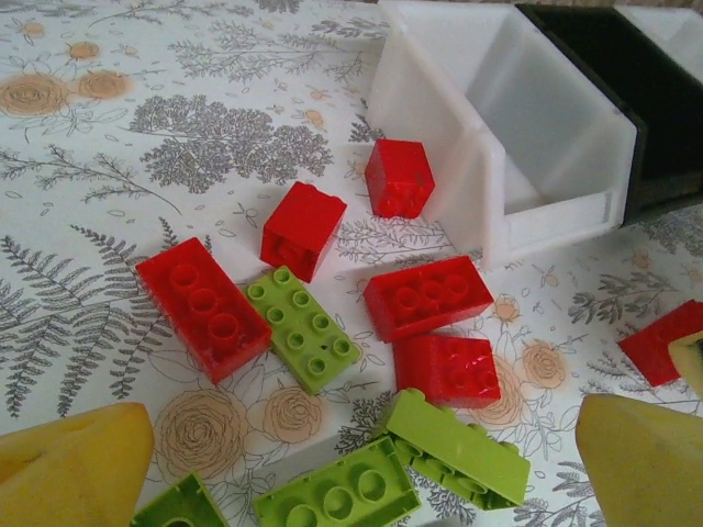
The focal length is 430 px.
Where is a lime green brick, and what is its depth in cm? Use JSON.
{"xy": [484, 471], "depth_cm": 17.5}
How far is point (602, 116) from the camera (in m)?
0.27
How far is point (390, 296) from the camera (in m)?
0.23
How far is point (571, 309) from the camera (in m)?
0.28
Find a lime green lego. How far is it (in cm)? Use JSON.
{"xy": [315, 350], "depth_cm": 20.9}
